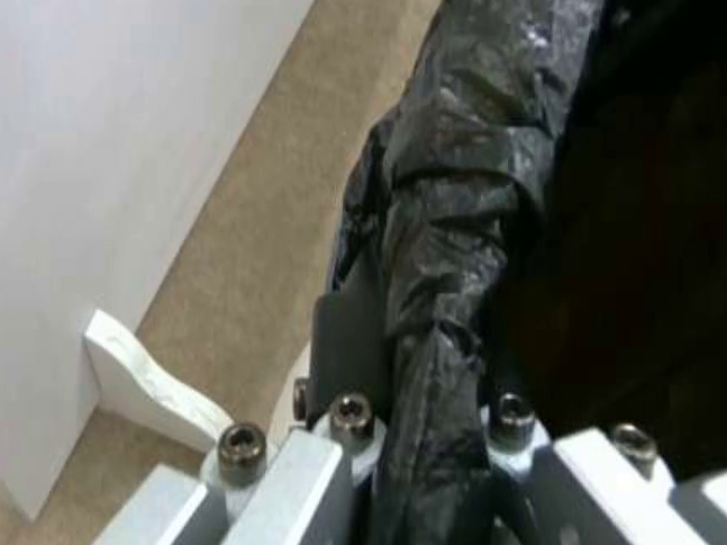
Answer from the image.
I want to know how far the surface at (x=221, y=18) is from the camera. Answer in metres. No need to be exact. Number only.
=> 0.57
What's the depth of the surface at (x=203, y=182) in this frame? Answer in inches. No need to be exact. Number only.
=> 25
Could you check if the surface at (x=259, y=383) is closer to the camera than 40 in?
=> yep
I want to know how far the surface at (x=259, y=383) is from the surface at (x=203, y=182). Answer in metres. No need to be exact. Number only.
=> 0.19
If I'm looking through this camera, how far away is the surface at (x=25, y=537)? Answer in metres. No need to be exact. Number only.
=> 0.48
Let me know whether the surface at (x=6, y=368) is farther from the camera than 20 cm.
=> yep
